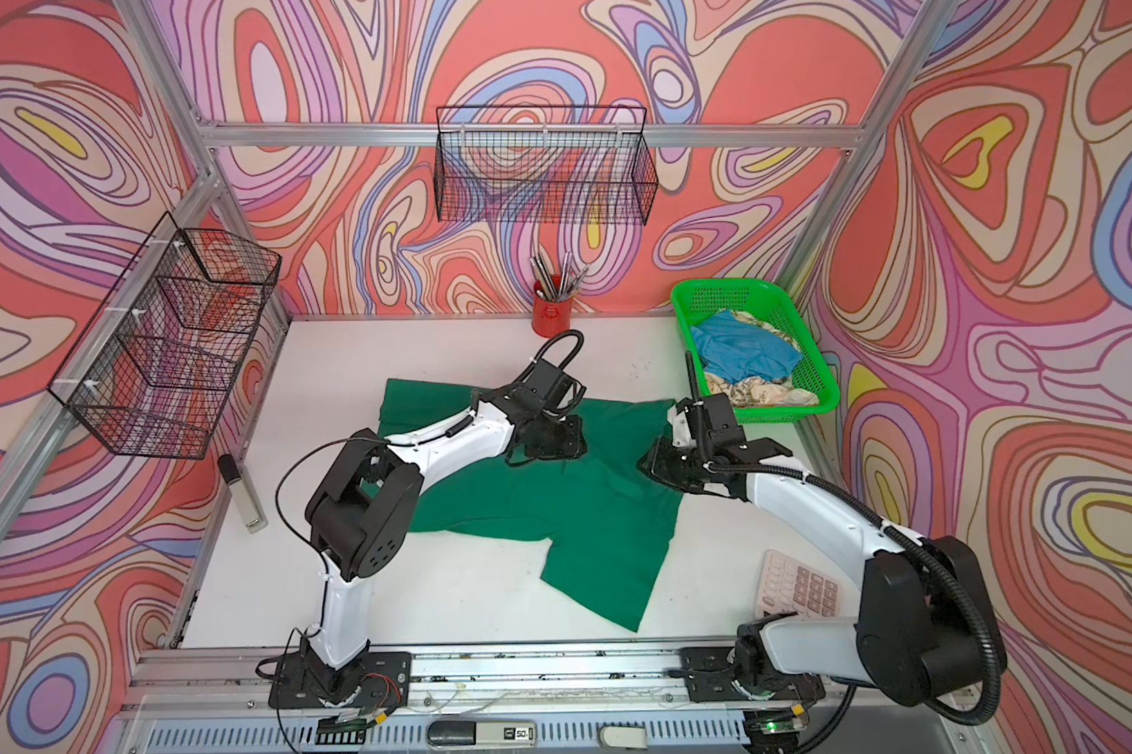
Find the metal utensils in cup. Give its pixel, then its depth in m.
(554, 287), 1.176 m
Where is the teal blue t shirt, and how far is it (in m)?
(730, 347), 1.110 m
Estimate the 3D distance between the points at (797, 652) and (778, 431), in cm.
52.4
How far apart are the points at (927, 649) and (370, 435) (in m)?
0.530
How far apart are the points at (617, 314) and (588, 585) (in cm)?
67.6
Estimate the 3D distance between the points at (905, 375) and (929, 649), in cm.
57.5
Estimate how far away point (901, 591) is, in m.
0.424
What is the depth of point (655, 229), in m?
1.115
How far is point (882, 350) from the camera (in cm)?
90.2
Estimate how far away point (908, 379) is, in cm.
83.9
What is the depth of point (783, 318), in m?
1.150
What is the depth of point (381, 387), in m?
1.086
